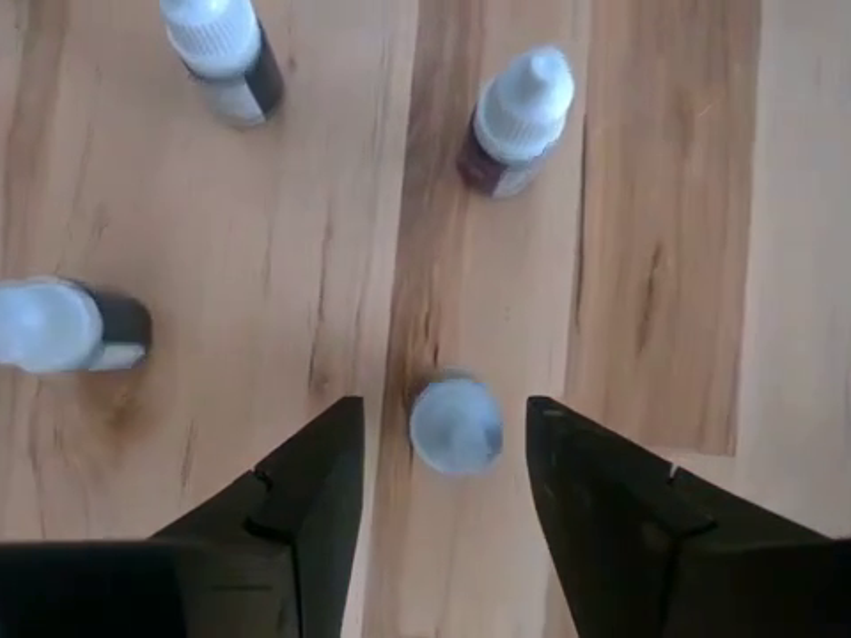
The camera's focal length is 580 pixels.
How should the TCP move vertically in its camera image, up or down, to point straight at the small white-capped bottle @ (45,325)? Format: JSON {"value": "up"}
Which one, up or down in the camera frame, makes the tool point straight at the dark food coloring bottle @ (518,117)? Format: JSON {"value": "up"}
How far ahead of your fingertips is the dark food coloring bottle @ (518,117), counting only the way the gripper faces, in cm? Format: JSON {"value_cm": 1.5}
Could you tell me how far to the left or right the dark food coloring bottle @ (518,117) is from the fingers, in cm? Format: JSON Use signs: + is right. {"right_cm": 1.3}
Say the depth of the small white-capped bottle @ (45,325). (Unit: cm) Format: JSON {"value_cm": 10.0}
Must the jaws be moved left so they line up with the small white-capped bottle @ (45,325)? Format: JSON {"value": true}
